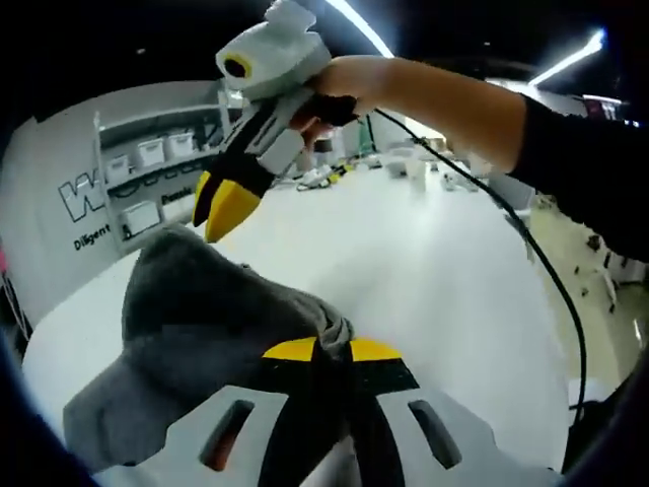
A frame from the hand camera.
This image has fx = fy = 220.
1. How far does the camera sit from the large white table at (446, 274)?
A: 161 mm
B: 227 mm
B
2. How far does the camera sit from the spot at pixel (245, 117)?
A: 354 mm
B: 165 mm
C: 760 mm
B
3. How far does the camera sit from the spot at pixel (475, 275)?
A: 420 mm
B: 297 mm
C: 210 mm
D: 148 mm
C
4. How far does the camera sit from the spot at pixel (403, 322)?
A: 391 mm
B: 178 mm
B
5. How far does the camera sit from the spot at pixel (397, 392)?
A: 62 mm
B: 30 mm
C: 127 mm
D: 14 mm
A
6. How far does the camera sit from the spot at pixel (257, 261)?
A: 357 mm
B: 189 mm
A
